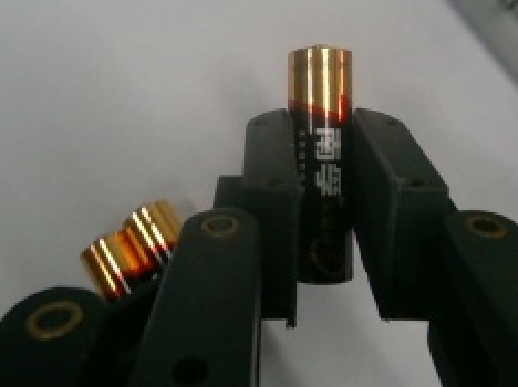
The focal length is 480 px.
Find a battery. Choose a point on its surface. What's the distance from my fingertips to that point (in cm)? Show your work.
Where the fingertips would meet: pixel (313, 158), depth ≈ 11.2 cm
Battery: pixel (319, 63), depth ≈ 9.8 cm
Forward = object depth - fingertip depth = 9.8 - 11.2 = -1.4 cm
Right of the fingertips ≈ 0.0 cm
Down from the fingertips ≈ -2.0 cm
Total distance = sqrt(forward^2 + right^2 + down^2) = sqrt((-1.4)^2 + 0.0^2 + (-2.0)^2) = 2.4 cm
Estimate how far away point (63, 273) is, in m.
0.142
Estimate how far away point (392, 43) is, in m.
0.155
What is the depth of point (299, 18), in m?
0.158
